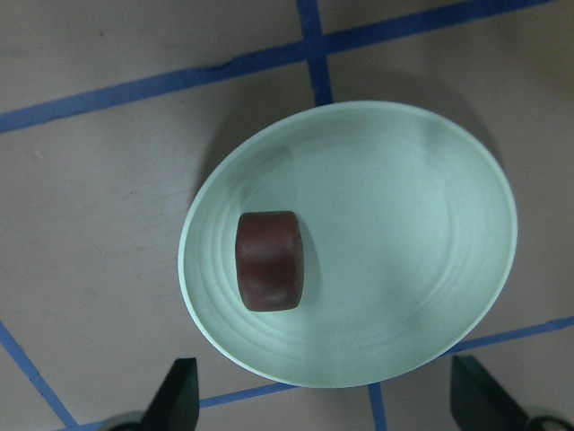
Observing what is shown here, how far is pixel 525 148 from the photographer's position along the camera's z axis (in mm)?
245

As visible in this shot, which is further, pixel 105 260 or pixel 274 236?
pixel 105 260

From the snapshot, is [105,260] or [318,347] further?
[318,347]

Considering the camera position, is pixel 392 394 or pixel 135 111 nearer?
pixel 135 111

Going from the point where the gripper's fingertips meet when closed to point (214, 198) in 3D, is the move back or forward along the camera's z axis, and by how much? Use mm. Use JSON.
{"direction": "forward", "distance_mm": 64}

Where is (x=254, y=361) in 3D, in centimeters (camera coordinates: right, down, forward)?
(-2.4, 9.7, 27.5)

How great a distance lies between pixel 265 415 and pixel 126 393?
0.362ft

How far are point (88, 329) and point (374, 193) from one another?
0.211 m

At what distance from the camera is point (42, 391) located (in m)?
0.306

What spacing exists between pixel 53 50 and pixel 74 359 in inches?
8.21

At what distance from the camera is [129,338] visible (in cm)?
28.9

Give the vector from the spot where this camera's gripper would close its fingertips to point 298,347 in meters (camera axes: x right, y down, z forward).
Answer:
(-0.007, 0.034, 0.130)

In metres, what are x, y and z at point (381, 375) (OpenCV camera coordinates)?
(0.063, 0.112, 0.290)

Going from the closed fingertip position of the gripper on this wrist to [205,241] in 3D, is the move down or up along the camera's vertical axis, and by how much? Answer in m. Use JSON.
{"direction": "up", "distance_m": 0.043}

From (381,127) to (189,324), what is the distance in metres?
0.183

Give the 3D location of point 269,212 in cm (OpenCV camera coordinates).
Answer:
(-1.2, -0.1, 24.2)

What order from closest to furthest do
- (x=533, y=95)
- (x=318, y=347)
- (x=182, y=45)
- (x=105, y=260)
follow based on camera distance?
(x=182, y=45)
(x=533, y=95)
(x=105, y=260)
(x=318, y=347)

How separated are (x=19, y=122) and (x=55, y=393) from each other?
0.679ft

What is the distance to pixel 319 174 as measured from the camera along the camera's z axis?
238 mm

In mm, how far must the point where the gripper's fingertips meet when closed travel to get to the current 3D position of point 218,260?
112

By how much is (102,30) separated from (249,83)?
74 millimetres

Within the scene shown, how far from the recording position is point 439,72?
22.1 centimetres

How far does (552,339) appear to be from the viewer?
32.4 centimetres

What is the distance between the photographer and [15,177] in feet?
0.750

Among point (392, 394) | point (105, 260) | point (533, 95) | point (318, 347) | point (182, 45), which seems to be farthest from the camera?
point (392, 394)

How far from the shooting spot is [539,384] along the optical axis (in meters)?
0.348

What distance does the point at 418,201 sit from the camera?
0.251 m
